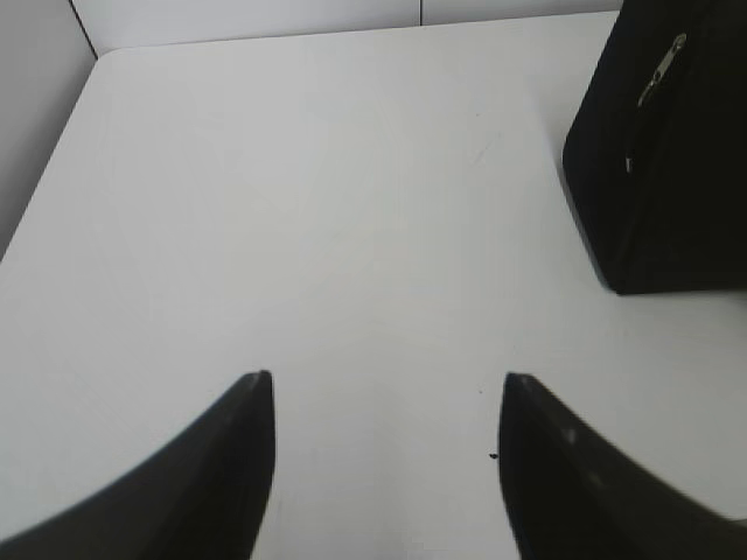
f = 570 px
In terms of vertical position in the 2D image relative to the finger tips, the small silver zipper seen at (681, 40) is further up.
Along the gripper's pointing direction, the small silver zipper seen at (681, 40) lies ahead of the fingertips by 20.4 cm.
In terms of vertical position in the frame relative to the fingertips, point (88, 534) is further down.
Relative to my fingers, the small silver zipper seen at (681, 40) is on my right.
